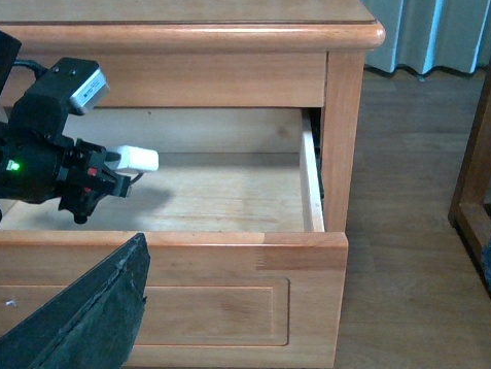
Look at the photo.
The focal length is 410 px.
The drawer near 244,291, left of the hand or right of it? Return JSON.
=> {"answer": "left"}
How far should the end effector advance along its axis to be level with the drawer near 244,291, in m? Return JSON.
=> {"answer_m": 0.127}
How much higher or lower than the tool line is the drawer near 244,291, as seen by the wrist camera, in m? Return JSON. Count down as positive.
=> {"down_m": 0.163}
